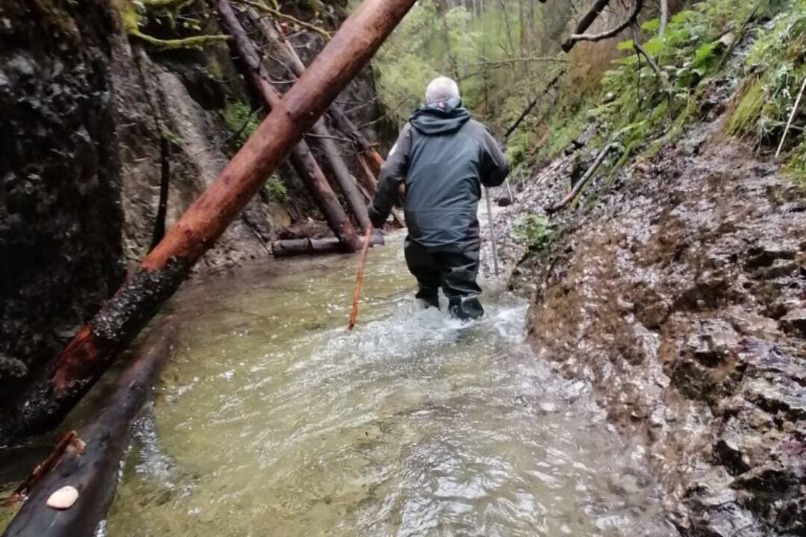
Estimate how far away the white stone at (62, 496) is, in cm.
204.3
